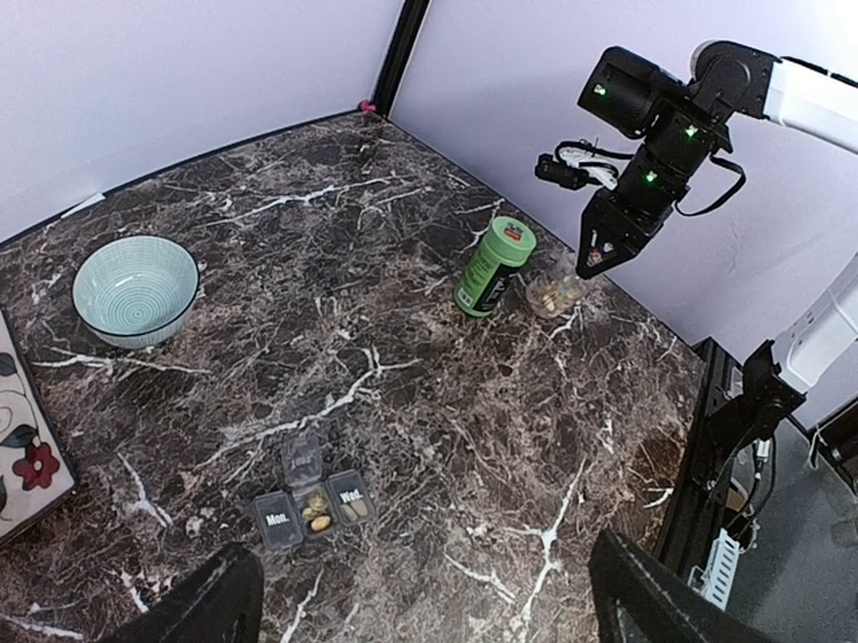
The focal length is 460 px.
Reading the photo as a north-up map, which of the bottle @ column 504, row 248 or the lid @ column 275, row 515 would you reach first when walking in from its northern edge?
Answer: the bottle
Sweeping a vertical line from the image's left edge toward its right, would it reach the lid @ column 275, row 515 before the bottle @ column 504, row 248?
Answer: yes
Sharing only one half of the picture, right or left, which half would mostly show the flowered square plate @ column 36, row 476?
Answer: left
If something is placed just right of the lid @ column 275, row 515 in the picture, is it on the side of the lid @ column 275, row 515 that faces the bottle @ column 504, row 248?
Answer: yes
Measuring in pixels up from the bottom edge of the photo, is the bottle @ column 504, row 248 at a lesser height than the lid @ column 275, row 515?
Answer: no
